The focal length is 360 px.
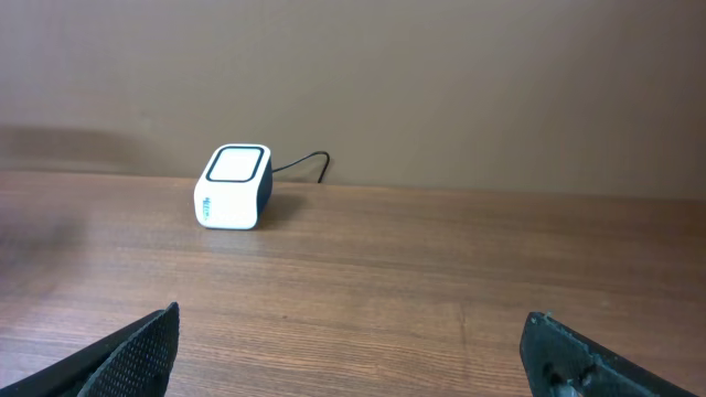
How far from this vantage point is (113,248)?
45.8cm

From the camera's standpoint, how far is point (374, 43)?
0.53m

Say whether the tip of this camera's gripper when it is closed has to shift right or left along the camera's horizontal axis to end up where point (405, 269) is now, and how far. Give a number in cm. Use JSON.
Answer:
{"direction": "right", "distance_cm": 6.5}

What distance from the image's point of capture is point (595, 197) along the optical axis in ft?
1.92

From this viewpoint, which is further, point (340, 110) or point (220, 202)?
point (340, 110)

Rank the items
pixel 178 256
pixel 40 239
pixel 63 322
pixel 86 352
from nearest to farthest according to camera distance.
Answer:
pixel 86 352 < pixel 63 322 < pixel 178 256 < pixel 40 239

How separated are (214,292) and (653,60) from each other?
2.124 feet

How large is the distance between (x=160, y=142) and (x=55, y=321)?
14.96 inches

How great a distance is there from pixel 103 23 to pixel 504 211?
0.70 m

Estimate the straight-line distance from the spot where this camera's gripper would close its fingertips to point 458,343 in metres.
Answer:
0.27

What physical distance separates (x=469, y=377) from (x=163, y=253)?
37.7 centimetres

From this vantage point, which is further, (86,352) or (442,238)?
(442,238)

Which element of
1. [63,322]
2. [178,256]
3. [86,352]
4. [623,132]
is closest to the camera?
[86,352]

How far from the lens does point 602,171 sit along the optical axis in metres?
0.57

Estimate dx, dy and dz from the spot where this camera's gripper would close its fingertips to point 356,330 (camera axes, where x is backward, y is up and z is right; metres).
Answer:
(-0.240, -0.090, 0.007)

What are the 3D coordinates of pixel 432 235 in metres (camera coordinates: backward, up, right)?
(-0.485, -0.052, 0.113)

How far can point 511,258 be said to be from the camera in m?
0.43

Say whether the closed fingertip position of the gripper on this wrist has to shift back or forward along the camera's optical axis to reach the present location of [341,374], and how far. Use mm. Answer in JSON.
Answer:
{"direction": "forward", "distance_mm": 197}

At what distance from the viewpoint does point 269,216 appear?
532 mm

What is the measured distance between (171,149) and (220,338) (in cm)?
44.2

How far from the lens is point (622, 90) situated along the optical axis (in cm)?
51.5

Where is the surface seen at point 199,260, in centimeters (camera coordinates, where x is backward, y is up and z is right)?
(-43.5, -7.8, -18.4)

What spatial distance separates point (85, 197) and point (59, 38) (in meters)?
0.27

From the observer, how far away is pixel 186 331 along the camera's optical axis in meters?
0.33

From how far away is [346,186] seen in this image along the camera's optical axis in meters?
0.62

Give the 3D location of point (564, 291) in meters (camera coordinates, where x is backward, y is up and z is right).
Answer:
(-0.381, -0.102, 0.230)

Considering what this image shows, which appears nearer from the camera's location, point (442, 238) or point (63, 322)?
point (63, 322)
